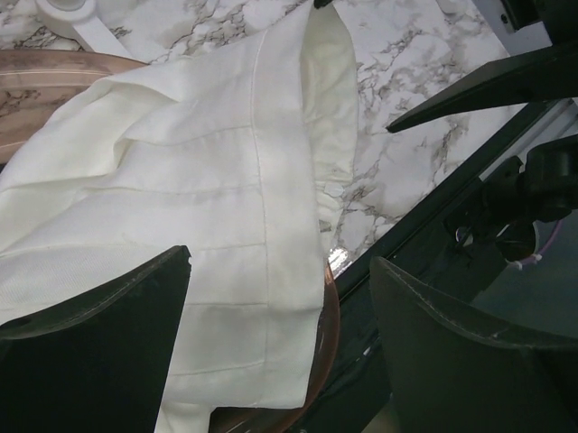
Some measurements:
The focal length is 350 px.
the depth at the skirt @ (208, 189) (metres)? Tell me briefly.
0.22 m, roughly.

What's the camera's distance to the surface at (312, 163) (metres)? Tell me briefly.
I'd estimate 0.21 m.

What's the z-distance of the surface at (129, 304) from the camera (metres)? Tell me briefly.
The camera is 0.10 m from the surface at (129, 304).

